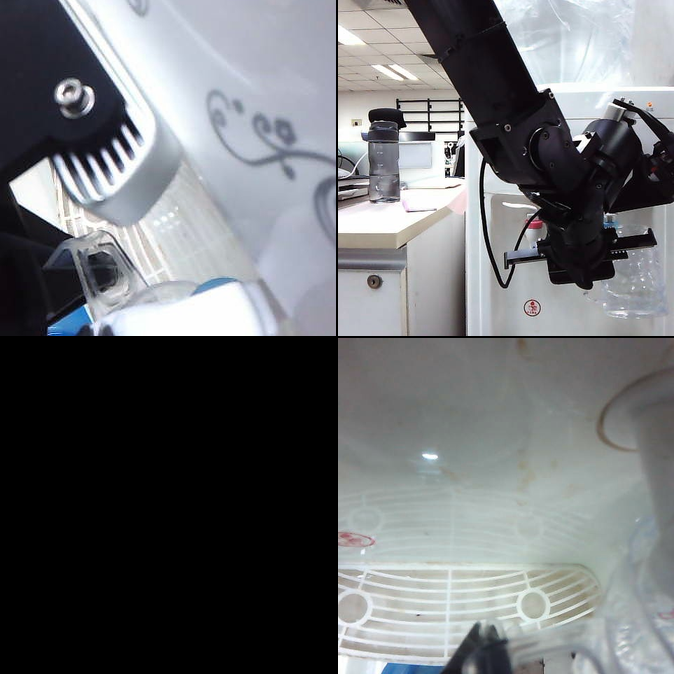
What is the current distance between the fingertips and the vertical switch seen at (190, 329)?
A: 0.022 metres B: 0.043 metres
Answer: A: 0.022 metres
